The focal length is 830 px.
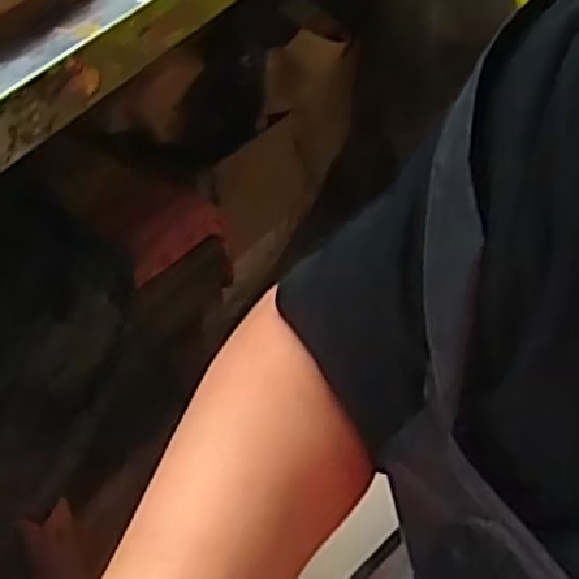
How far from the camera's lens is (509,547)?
25.9 cm

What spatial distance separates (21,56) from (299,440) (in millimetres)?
276

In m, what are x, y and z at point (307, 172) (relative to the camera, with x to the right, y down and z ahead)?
(0.022, -0.155, 1.098)

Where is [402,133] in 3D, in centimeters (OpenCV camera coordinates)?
(16.4, -23.1, 123.3)

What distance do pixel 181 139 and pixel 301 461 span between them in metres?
0.671

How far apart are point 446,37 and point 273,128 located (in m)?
0.302

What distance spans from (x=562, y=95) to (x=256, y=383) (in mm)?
175

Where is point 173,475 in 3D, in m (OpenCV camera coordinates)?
(-0.046, 0.072, 0.328)

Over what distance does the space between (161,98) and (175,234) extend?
0.212 m

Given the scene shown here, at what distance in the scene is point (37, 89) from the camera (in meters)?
0.455

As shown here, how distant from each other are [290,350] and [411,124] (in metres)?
0.919

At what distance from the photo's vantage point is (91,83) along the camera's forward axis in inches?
19.32

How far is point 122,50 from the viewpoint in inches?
20.24

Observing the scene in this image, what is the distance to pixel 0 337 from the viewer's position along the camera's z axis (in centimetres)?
68.1

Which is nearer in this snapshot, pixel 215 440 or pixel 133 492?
pixel 215 440

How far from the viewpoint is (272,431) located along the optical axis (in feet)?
1.113

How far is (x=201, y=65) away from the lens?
90.2cm

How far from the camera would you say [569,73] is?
0.247 m

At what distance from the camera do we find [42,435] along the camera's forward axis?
64.3 cm
